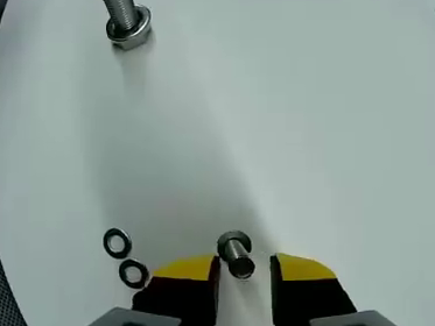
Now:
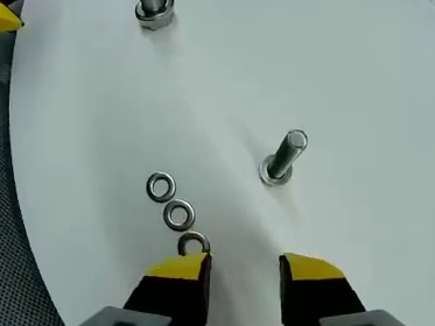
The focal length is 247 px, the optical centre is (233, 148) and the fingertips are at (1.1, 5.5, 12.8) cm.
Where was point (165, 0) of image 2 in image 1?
[140, 15]
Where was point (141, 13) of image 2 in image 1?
[112, 30]
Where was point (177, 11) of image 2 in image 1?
[155, 26]
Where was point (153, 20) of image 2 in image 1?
[125, 40]
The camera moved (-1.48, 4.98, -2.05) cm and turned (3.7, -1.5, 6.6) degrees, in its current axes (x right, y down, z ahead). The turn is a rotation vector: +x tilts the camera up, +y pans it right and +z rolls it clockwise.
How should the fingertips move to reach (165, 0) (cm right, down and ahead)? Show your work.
Same point in image 1: (140, 15)
Lens distortion: too large to triangulate
Depth by eye ≈ 18.6 cm
Right of the camera ≈ -6.1 cm
Down from the camera ≈ -13.3 cm
From the fingertips = (right, down, depth) - fingertips = (-6.1, -13.3, 18.6) - (1.1, 5.5, 12.8) = (-7.2, -18.8, 5.8) cm
Between the fingers? no
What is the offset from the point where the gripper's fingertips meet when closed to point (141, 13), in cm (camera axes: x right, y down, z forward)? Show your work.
Same point in image 1: (112, 30)
Lens distortion: too large to triangulate
Depth by eye ≈ 18.2 cm
Right of the camera ≈ -8.0 cm
Down from the camera ≈ -11.9 cm
From the fingertips = (right, down, depth) - fingertips = (-8.0, -11.9, 18.2) - (1.1, 5.5, 12.8) = (-9.1, -17.4, 5.4) cm
Between the fingers? no
